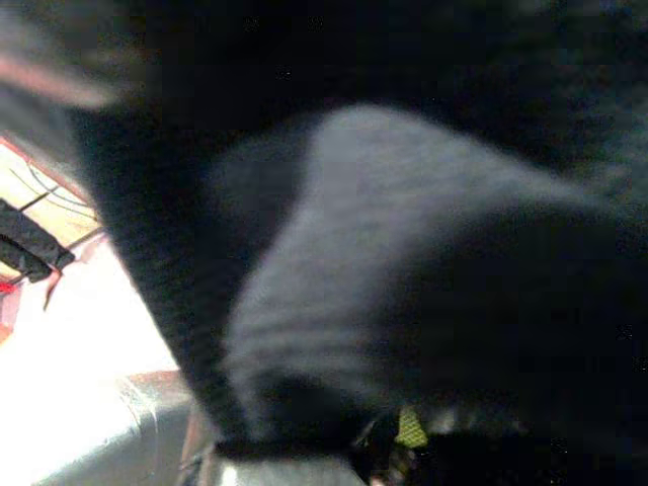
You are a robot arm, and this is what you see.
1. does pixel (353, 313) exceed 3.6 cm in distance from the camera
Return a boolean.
True
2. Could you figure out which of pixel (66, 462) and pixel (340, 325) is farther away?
pixel (66, 462)
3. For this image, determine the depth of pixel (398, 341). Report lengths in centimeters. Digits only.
6.6
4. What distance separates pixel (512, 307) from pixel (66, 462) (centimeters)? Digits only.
26.9
